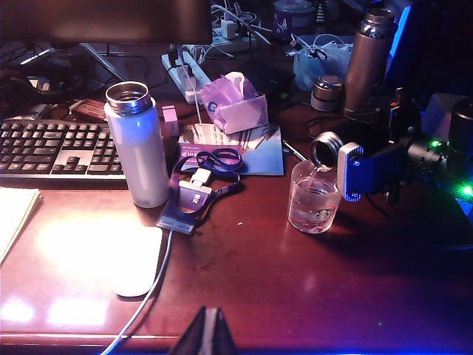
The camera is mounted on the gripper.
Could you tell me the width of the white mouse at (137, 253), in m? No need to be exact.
0.07 m wide.

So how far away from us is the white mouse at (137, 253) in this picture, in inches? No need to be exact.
Estimated at 19 in.

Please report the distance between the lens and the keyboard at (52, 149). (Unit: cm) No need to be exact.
Depth: 61 cm.

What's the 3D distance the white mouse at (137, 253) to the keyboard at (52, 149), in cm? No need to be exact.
Close to 28 cm.

